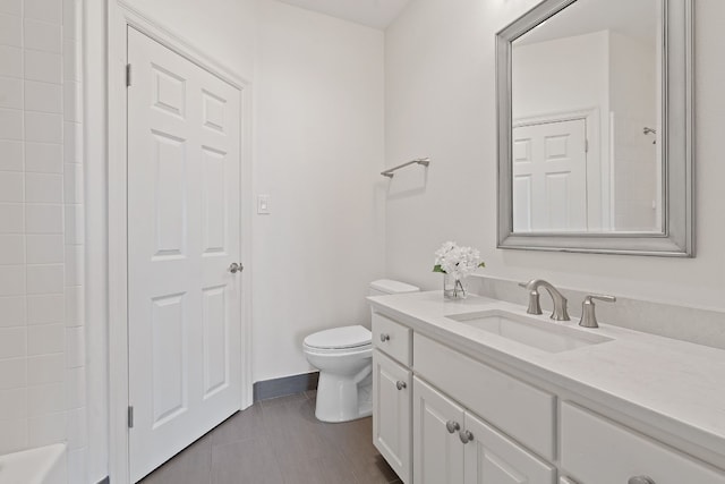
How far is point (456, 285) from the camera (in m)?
1.589
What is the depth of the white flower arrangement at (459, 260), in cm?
151.7
